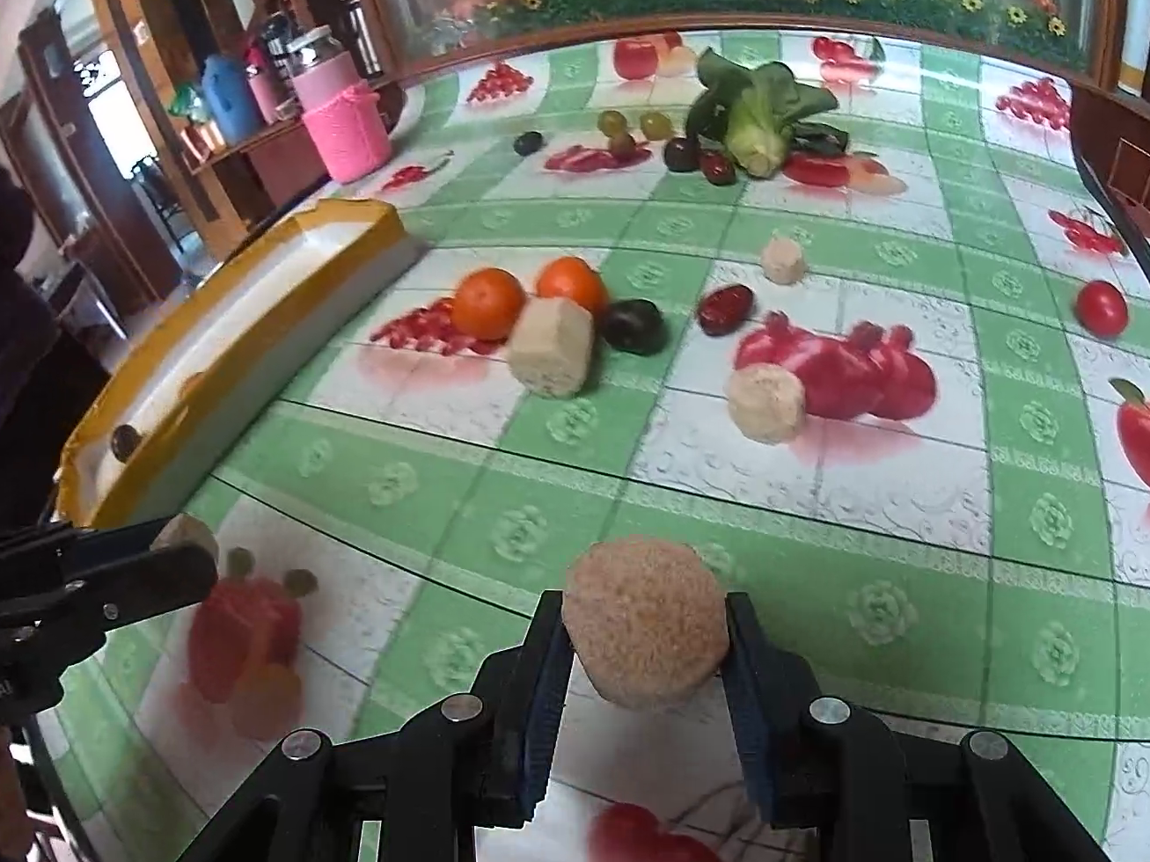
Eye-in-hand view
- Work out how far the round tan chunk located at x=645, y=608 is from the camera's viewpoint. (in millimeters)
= 102
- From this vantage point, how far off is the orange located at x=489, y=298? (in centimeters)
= 23.1
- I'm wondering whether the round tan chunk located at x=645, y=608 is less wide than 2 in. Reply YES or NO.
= YES
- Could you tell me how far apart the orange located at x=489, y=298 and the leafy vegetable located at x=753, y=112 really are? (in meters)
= 0.229
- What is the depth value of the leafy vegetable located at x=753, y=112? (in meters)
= 0.302
